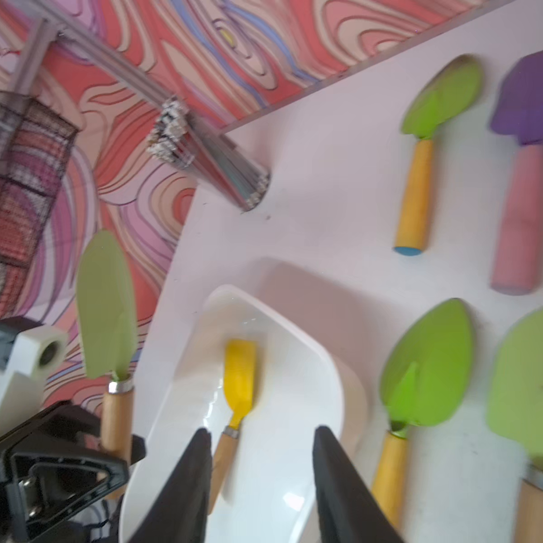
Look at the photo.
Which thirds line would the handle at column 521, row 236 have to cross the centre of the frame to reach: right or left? left
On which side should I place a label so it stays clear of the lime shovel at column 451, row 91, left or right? left
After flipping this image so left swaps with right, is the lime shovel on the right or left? left
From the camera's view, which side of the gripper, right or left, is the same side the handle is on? right
